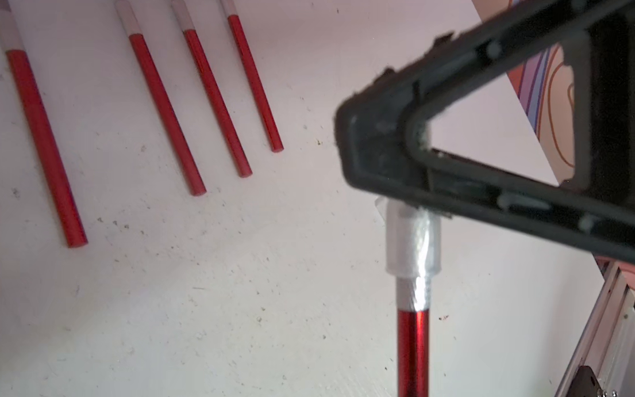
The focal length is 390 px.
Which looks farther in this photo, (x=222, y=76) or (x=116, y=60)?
(x=222, y=76)

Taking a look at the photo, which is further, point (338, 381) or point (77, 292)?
point (338, 381)

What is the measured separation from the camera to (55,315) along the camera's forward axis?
0.674 feet

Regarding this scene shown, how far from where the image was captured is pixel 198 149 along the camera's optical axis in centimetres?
25.9

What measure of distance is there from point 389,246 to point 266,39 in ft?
0.822

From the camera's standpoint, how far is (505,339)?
0.338 meters

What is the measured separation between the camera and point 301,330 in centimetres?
25.3

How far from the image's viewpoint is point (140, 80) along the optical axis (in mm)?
256

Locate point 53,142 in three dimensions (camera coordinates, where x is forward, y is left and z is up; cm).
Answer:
(22.4, 12.3, 2.5)

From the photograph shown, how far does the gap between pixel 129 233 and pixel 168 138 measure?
2.23 inches

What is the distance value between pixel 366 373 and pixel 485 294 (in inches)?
5.98

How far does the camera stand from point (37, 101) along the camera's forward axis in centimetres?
22.6

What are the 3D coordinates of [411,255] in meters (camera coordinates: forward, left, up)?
(0.093, -0.024, -0.013)

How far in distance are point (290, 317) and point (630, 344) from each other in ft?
1.654

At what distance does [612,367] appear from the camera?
0.409 meters

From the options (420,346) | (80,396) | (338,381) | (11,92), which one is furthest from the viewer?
(338,381)

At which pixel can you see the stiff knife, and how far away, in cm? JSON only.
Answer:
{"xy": [411, 352], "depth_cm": 9.0}

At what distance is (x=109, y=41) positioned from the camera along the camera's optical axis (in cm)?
25.5
